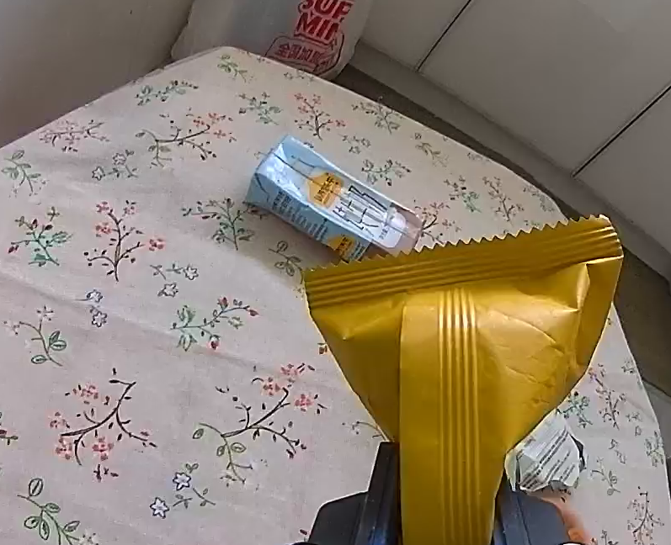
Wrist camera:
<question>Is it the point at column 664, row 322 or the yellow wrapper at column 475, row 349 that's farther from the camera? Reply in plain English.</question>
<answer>The more distant is the point at column 664, row 322.</answer>
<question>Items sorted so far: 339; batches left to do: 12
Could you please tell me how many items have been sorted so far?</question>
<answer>339 items</answer>
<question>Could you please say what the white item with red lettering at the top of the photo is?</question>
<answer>It looks like a plastic bag with red printing on it.</answer>
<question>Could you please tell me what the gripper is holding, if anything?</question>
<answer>A shiny golden-yellow packet</answer>
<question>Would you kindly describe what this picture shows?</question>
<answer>A gripper holds a golden-yellow packet above a table with a floral cloth, where a light blue carton lies on its side and a white plastic bag stands beyond the far edge.</answer>
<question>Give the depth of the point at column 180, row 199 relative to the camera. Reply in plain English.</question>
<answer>About 13.4 inches.</answer>
